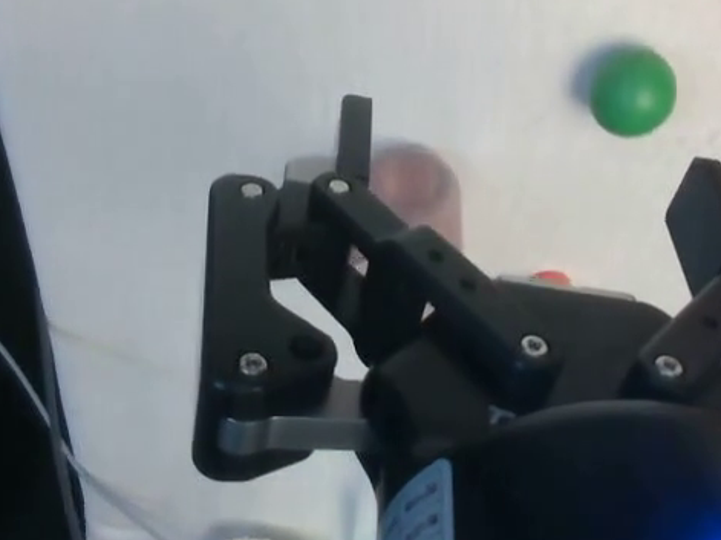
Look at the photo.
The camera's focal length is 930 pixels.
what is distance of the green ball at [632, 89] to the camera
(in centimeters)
45.6 centimeters
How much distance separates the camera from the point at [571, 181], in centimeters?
54.4 centimeters
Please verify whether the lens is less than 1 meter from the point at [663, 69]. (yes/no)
yes
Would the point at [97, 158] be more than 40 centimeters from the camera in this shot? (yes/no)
yes
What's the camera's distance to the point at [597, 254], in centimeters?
58.3 centimeters
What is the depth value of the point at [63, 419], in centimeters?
76.8 centimeters
